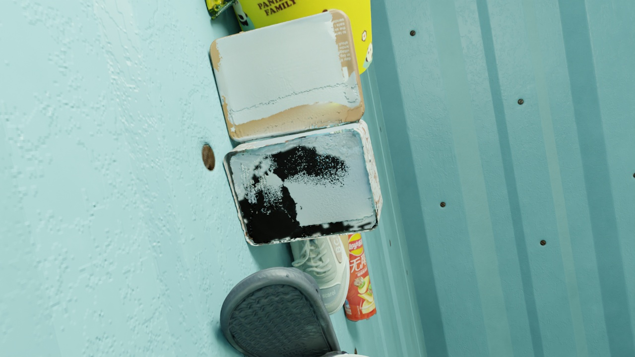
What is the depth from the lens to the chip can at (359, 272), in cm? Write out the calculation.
Edges: (348, 234), (365, 319)
Real size parallel to the image plane ≈ 18.8 cm
Apparent size = √((365 - 348)² + (319 - 234)²) = 87 px
Focal length ≈ 460 px
Distance = focal length × real size / apparent size = 460 × 18.8 / 87 = 99.4 cm
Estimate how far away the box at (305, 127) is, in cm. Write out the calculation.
Edges: (273, 25), (311, 238)
Real size parallel to the image plane ≈ 26.9 cm
Apparent size = √((311 - 273)² + (238 - 25)²) = 216 px
Distance = focal length × real size / apparent size = 460 × 26.9 / 216 = 57.3 cm
